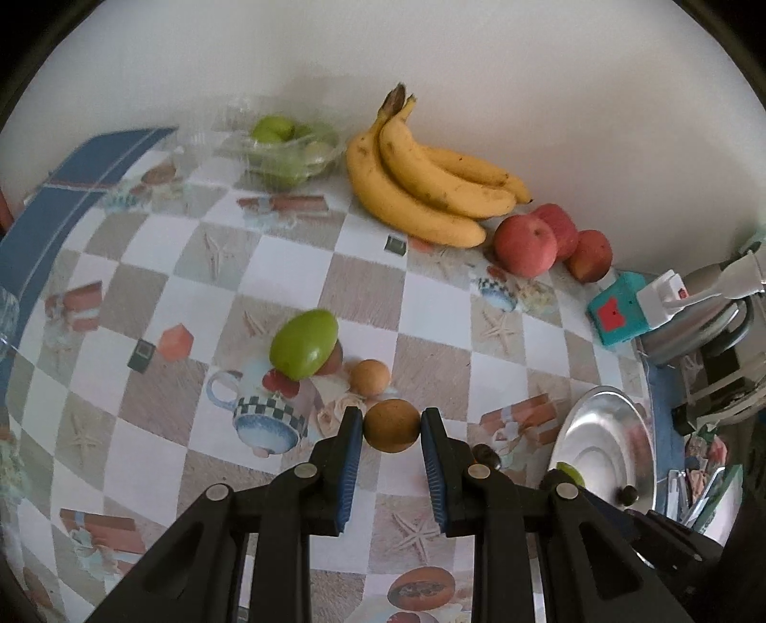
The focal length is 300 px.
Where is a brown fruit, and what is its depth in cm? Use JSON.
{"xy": [391, 425], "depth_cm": 11.6}
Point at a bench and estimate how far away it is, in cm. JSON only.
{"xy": [297, 269], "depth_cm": 22.8}
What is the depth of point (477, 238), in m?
0.280
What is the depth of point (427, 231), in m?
0.269
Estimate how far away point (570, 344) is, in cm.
29.4
